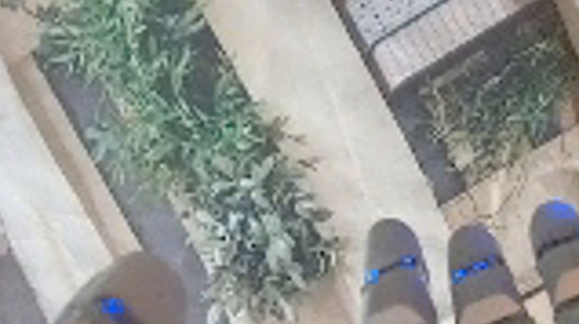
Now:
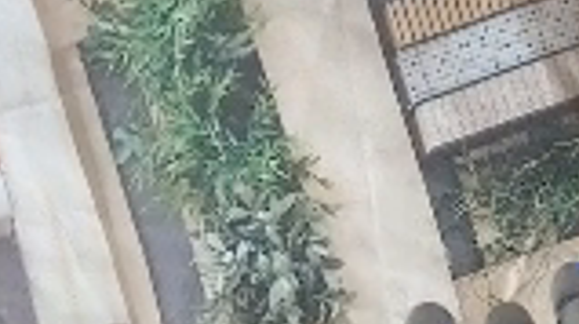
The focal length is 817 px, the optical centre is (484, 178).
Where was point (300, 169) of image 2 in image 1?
[273, 131]
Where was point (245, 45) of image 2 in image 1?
[196, 21]
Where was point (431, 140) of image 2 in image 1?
[394, 76]
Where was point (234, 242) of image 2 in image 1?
[224, 214]
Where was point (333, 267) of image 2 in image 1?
[322, 218]
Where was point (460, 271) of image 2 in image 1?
[444, 196]
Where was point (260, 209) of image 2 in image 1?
[242, 177]
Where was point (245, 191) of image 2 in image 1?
[225, 163]
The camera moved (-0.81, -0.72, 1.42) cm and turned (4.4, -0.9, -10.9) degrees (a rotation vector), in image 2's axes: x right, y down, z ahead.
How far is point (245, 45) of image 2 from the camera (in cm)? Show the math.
In image 1: (196, 21)
Lens distortion: small, but non-square pixels can throw off triangulation
Depth: about 49.4 cm
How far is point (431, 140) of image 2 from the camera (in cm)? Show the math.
In image 1: (394, 76)
Lens distortion: small, but non-square pixels can throw off triangulation
Depth: about 49.4 cm
